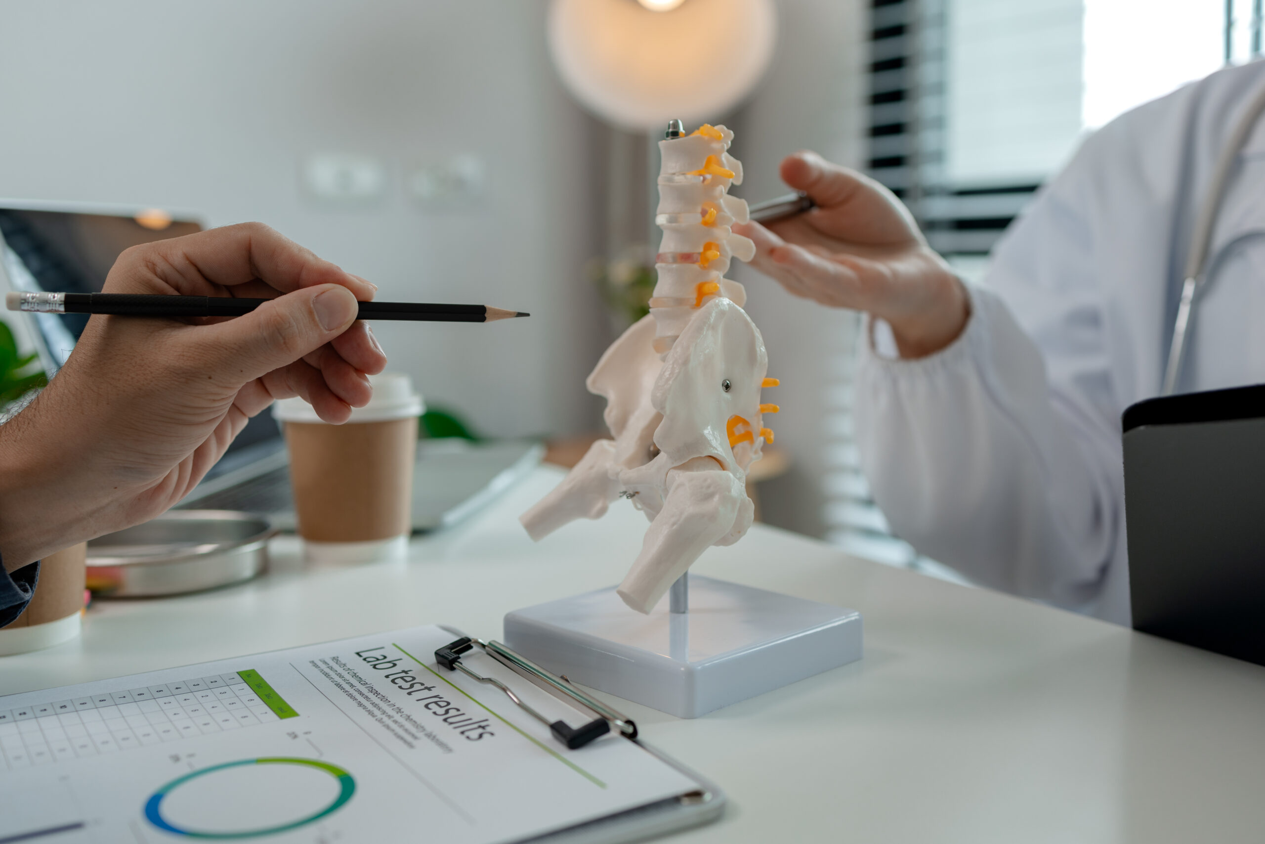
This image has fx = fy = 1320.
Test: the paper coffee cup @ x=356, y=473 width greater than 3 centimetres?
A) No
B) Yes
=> B)
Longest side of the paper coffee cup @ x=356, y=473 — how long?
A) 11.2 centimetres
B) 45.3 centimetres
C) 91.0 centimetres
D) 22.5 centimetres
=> A)
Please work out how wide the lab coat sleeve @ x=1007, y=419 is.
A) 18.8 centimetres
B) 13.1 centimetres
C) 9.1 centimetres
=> A)
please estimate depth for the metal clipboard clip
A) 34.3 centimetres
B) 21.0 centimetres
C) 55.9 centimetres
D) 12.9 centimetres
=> C)
